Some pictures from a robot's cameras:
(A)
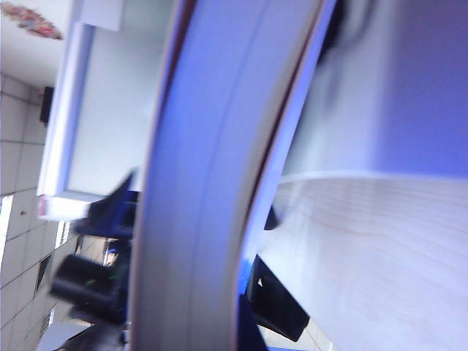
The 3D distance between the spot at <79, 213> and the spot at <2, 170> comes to 317 cm.
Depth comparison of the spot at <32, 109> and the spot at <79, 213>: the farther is the spot at <32, 109>.
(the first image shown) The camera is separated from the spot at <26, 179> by 364 cm.
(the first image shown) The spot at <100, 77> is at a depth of 71 cm.
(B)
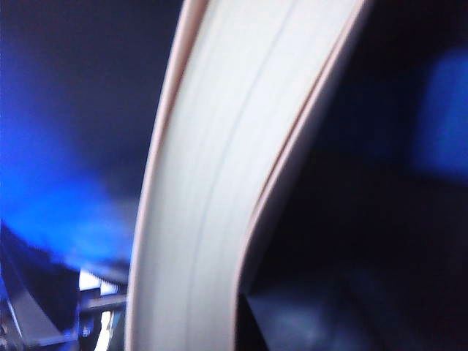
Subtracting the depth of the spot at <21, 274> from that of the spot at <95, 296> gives 5 cm.
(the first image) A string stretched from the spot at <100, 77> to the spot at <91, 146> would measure 15 cm.
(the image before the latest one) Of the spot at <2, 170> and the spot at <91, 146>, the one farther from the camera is the spot at <2, 170>.
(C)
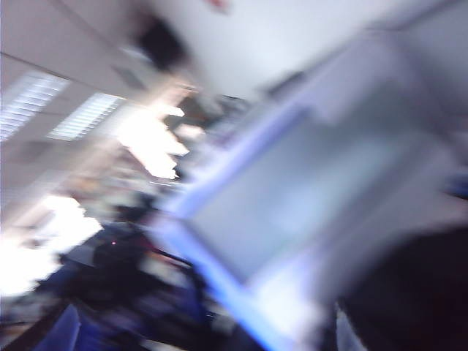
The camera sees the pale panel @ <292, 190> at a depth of 75 cm.
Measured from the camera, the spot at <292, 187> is 75 cm away.
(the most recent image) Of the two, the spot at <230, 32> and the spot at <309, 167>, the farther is the spot at <230, 32>.
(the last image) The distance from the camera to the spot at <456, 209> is 74 cm.
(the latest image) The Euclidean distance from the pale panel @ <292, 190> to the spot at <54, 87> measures 340 cm.
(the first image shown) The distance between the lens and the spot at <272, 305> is 125 cm.
